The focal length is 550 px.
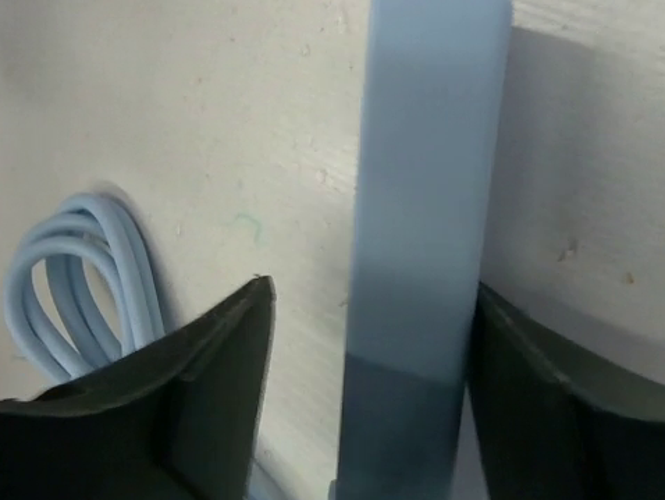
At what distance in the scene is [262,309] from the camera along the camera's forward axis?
139 mm

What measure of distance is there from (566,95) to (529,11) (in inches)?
0.89

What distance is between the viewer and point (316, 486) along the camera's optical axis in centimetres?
19.7

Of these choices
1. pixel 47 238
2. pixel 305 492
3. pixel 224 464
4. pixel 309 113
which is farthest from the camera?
pixel 47 238

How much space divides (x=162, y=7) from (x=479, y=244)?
0.154 metres

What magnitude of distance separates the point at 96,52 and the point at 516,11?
0.569ft

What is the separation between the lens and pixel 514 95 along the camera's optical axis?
0.133 meters

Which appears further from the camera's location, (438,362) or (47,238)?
(47,238)

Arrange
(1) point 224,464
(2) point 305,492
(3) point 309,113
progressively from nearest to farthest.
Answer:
(1) point 224,464 < (3) point 309,113 < (2) point 305,492

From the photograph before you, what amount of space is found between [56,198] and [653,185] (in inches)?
9.73

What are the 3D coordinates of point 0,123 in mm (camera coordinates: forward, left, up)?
(280, 165, 63)

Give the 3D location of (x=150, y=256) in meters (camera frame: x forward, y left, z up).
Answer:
(0.229, 0.074, -0.003)

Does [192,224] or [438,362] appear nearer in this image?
[438,362]

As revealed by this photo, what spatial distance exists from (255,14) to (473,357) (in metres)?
0.126

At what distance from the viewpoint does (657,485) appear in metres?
0.053

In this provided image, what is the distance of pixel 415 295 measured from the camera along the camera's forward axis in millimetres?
117

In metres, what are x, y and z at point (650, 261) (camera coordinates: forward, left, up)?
(0.122, -0.074, -0.003)

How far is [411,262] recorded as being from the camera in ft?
0.380

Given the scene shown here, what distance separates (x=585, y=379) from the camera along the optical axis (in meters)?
0.078

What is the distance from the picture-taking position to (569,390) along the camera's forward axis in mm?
72

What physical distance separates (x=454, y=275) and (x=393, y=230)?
16 millimetres

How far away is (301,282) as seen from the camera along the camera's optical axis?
0.184 metres

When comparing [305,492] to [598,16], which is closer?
[598,16]
